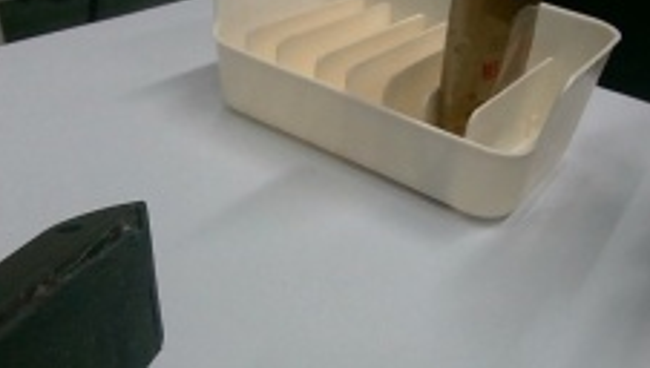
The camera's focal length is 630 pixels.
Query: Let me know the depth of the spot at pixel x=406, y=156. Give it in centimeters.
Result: About 35.1 cm.
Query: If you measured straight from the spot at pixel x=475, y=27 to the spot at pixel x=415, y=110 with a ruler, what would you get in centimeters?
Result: About 6.4 cm.
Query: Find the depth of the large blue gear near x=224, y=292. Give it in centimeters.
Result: Not in frame.
